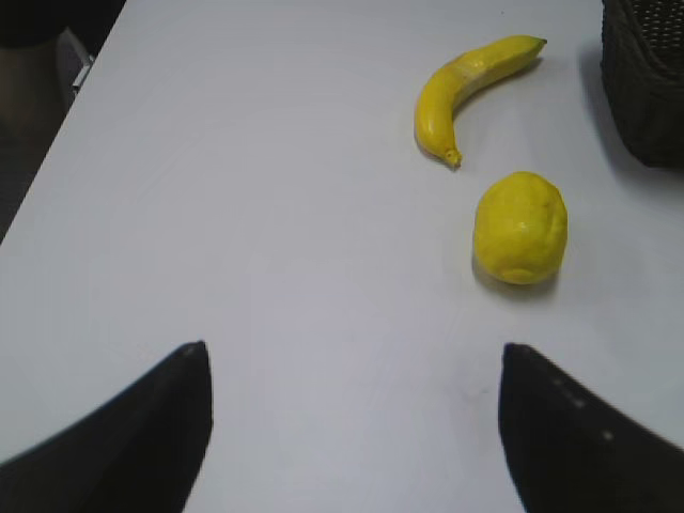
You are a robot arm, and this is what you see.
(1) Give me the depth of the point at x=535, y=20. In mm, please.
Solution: 624 millimeters
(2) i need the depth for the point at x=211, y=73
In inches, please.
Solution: 24.1 inches
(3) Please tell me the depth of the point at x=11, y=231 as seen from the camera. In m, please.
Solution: 0.482 meters
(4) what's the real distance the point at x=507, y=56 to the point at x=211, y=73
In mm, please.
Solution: 329 millimeters
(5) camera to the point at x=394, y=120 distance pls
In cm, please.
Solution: 53.5 centimeters
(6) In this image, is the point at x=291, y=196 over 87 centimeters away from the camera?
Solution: No
